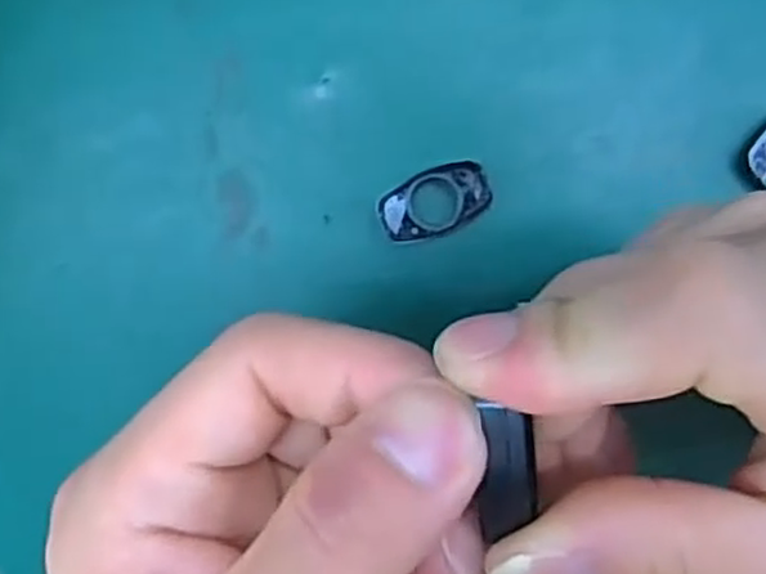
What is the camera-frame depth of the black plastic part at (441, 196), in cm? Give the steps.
Edge pixels: (383, 229), (487, 176)
True size parallel to the image plane: about 3.3 cm
Apparent size = sqrt((487 - 383)^2 + (229 - 176)^2) = 117 px
Focal length: about 870 px
Depth = focal length * true size / apparent size = 870 * 3.3 / 117 = 24.5 cm
